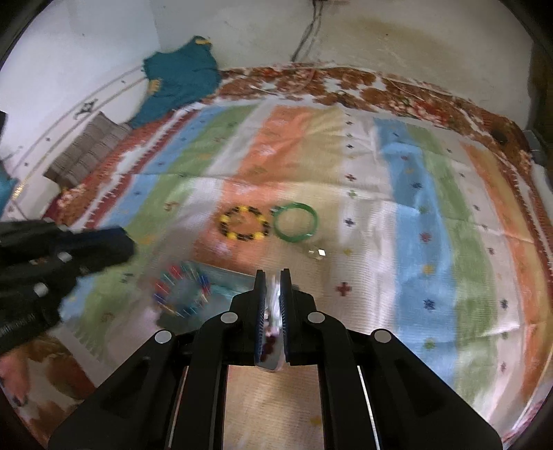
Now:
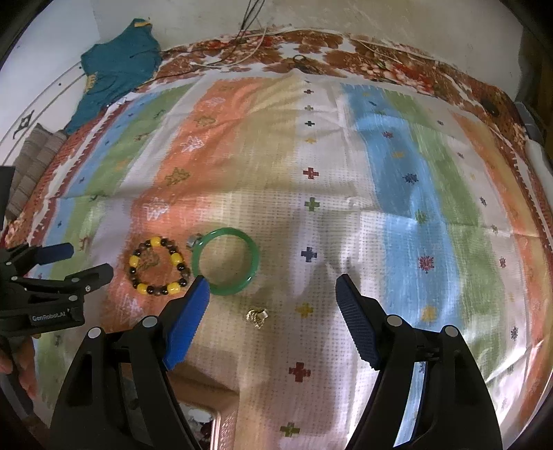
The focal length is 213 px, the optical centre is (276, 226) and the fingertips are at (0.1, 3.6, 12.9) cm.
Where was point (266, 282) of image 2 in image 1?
[322, 236]
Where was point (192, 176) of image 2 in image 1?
[269, 171]
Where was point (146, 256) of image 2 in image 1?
[235, 217]
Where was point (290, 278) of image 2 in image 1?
[338, 234]
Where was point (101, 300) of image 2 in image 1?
[191, 243]
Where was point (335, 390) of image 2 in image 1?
[367, 301]
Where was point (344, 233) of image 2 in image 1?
[371, 211]
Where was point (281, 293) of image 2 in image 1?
[332, 242]
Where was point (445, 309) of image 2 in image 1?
[440, 269]
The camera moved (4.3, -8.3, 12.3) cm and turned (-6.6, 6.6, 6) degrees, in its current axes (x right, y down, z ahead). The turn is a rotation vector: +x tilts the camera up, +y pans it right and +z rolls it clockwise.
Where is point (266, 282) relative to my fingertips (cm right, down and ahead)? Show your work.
Match in image 1: (322, 236)
Lens distortion: small
With the camera's turn undone = (322, 236) rotated by (6.6, -6.6, -6) degrees = (296, 208)
Parallax in y = 208 − 282 = -74 px
Pixels from centre = 208 − 226 = -18 px
Depth = (focal length × move down − pixels from centre × move ahead) / parallax = (213 × (-8.3) − (-18) × 12.3) / (-74) = (-1767.9 − (-221.4)) / (-74) = -1546.5 / (-74) = 20.9 cm
Right of the camera = (x − centre x) × depth / focal length = (266 − 276) × 20.9 / 213 = -1.0 cm
Down from the camera = (y − centre y) × depth / focal length = (282 − 226) × 20.9 / 213 = 5.5 cm
Offset = (right, down, depth) − fingertips = (-1.0, 5.5, 20.9) − (0.1, 3.6, 12.9) = (-1.1, 1.9, 8.0) cm
Between the fingers? no
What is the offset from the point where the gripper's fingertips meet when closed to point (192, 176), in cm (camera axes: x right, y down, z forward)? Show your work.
Match in image 1: (269, 171)
Lens distortion: too large to triangulate
Estimated depth ≈ 27.6 cm
Right of the camera ≈ -11.6 cm
Down from the camera ≈ -7.0 cm
Offset = (right, down, depth) − fingertips = (-11.6, -7.0, 27.6) − (0.1, 3.6, 12.9) = (-11.7, -10.6, 14.7) cm
Between the fingers? no
